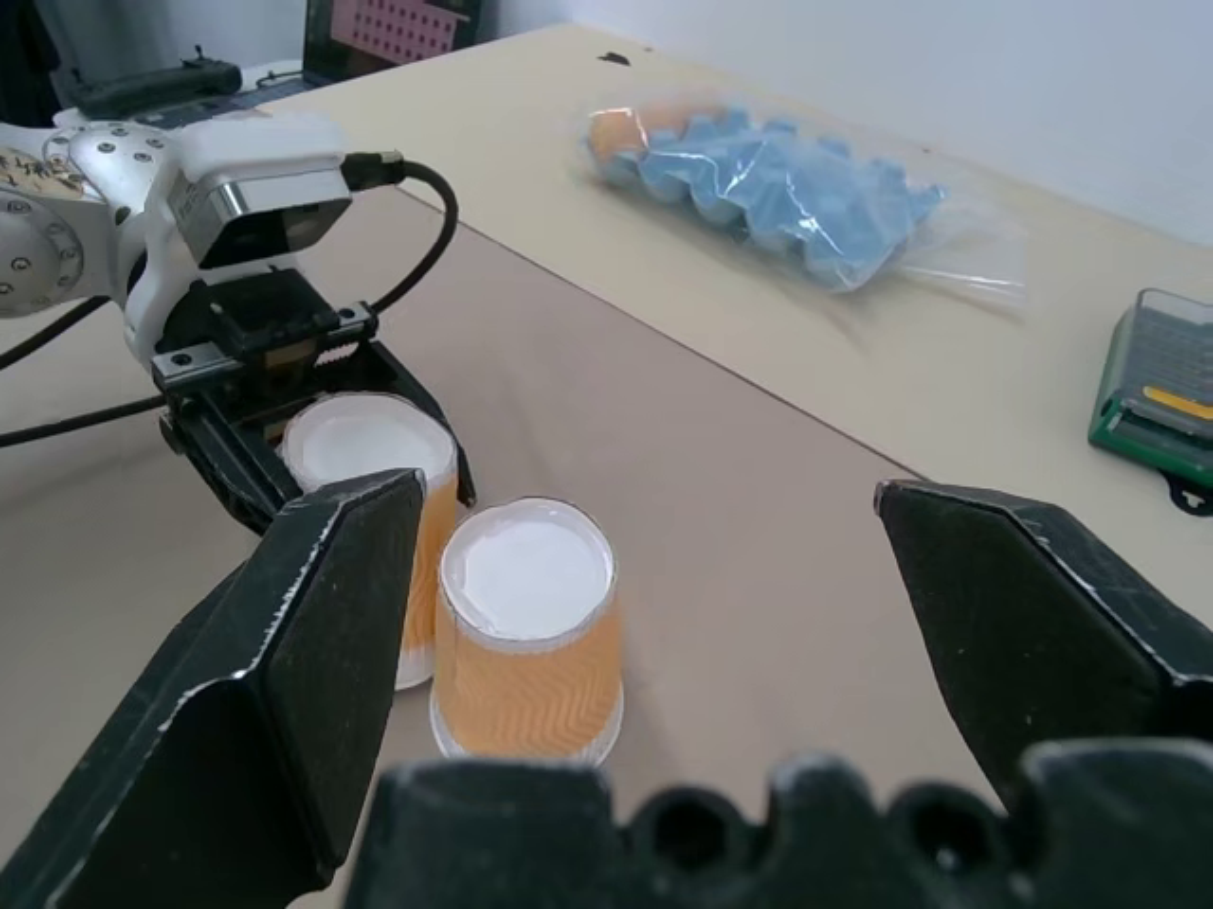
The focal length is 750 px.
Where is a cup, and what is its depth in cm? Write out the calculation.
Position in the image: (527, 682)
Edges: (437, 623), (621, 635)
Apparent size = sqrt((621 - 437)^2 + (635 - 623)^2) = 184 px
Physical size: about 5.6 cm
Distance = focal length * physical size / apparent size = 750 * 5.6 / 184 = 22.8 cm
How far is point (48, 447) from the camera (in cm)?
33.1
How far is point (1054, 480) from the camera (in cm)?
38.2
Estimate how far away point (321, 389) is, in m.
0.275
